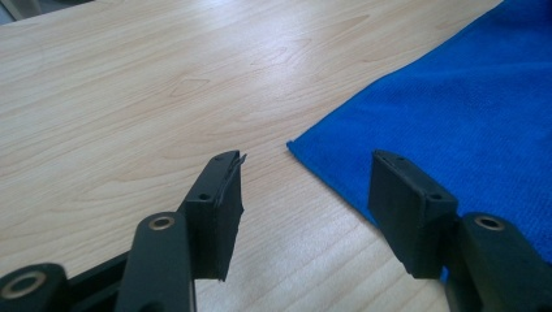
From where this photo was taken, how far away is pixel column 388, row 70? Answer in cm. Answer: Approximately 22.4 cm.
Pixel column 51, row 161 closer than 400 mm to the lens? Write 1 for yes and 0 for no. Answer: 1
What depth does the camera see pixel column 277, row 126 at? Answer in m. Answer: Approximately 0.191 m.
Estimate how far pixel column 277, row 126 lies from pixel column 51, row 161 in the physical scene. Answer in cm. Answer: Approximately 14.5 cm.
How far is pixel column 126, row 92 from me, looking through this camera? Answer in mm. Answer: Approximately 213 mm.
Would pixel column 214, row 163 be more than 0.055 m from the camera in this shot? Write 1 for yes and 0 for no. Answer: 1
